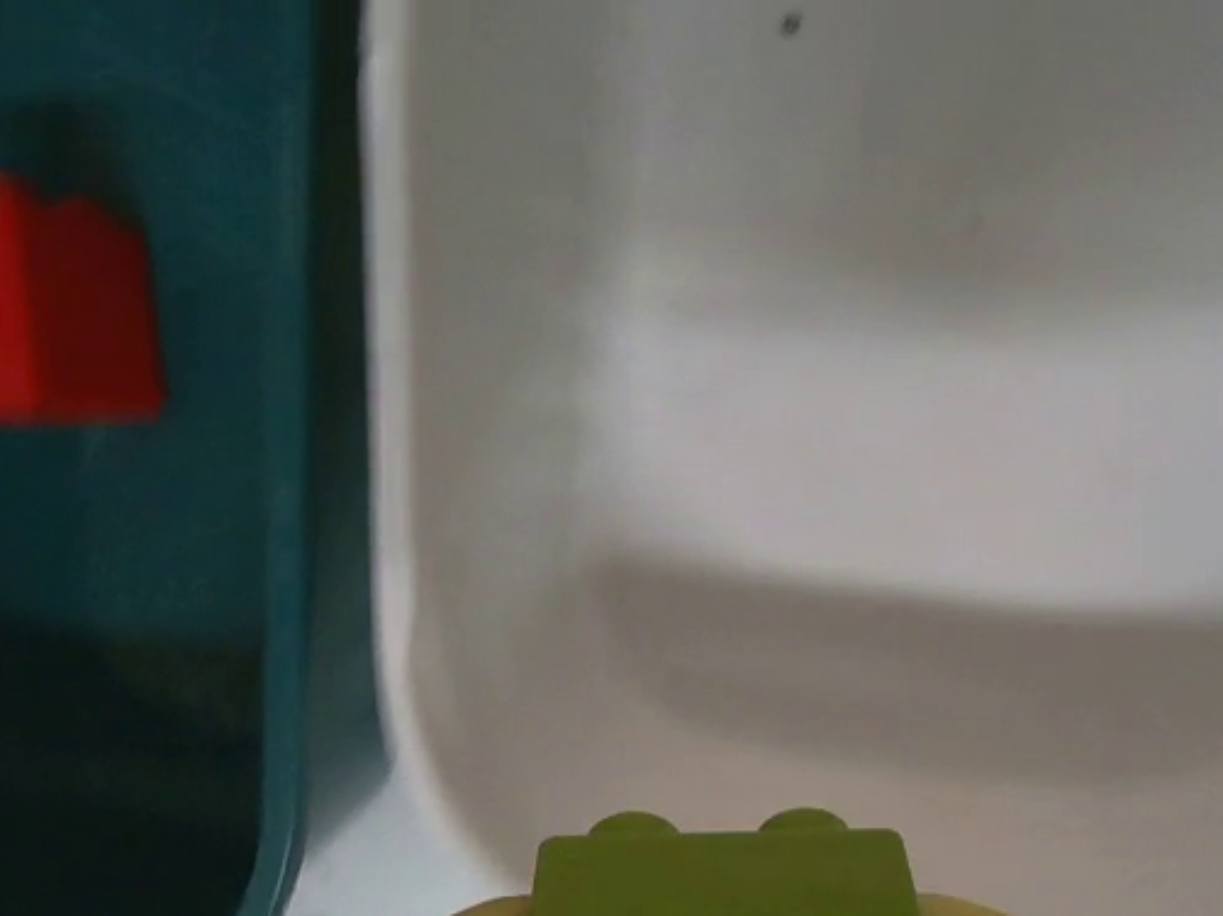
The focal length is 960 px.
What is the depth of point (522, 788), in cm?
15.3
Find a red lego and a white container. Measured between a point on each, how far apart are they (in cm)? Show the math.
Red lego: pixel (40, 330), depth ≈ 17.4 cm
White container: pixel (929, 415), depth ≈ 17.7 cm
Difference in the image plane ≈ 16.5 cm
Depth difference = 17.7 − 17.4 = 0.3 cm
Total distance = √(difference in the image plane² + depth difference²) = √(16.5² + 0.3²) = 16.5 cm
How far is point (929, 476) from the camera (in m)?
0.18
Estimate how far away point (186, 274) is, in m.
0.20
